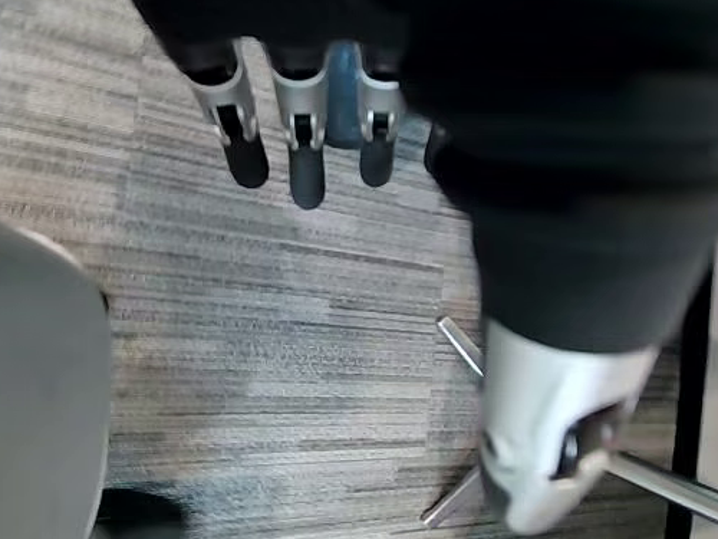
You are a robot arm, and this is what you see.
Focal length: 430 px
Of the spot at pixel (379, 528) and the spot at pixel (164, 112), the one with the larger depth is the spot at pixel (379, 528).
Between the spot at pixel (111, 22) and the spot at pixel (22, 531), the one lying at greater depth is the spot at pixel (111, 22).
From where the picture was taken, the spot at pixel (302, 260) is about 58.8 cm away.
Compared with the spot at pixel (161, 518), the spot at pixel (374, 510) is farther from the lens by 12.4 cm.
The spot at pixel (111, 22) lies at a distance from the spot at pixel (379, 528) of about 75.1 cm.
